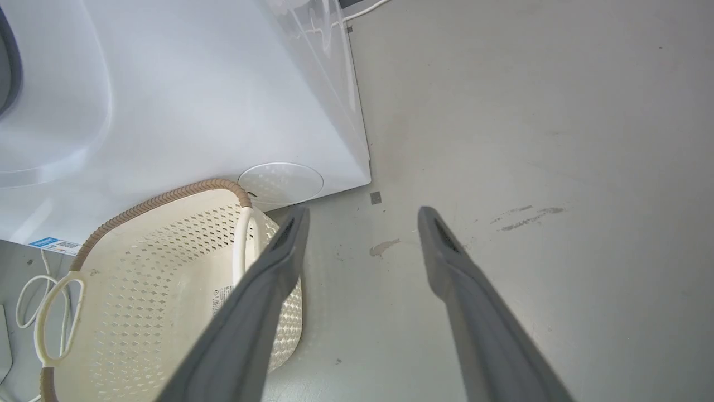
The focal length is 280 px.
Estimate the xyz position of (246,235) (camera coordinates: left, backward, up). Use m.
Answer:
(0.104, -0.265, -0.037)

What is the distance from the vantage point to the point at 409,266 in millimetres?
368

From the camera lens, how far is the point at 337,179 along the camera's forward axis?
379 mm

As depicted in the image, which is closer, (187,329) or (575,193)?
(575,193)

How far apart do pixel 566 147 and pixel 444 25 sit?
0.337m

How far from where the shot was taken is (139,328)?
40.2 centimetres

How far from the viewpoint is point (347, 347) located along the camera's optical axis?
34.9 cm

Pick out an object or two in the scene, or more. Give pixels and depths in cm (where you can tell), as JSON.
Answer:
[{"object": "round cover", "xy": [280, 183], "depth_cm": 36.7}, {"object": "basket", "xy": [167, 263], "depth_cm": 45.2}, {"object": "white cord", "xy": [27, 295]}, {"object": "white washing machine", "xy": [195, 100], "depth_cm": 23.6}]

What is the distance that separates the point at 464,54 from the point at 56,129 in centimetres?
57.9

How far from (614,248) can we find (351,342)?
331mm

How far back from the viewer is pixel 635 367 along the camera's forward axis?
9.92 inches

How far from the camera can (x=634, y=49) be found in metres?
0.385

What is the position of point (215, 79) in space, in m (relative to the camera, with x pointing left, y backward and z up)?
(0.112, -0.220, 0.096)

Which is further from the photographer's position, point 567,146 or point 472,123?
point 472,123

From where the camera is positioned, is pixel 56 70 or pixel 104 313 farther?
pixel 104 313

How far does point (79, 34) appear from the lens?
189 mm

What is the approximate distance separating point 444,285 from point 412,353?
11.44 inches

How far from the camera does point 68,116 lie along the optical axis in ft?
0.828
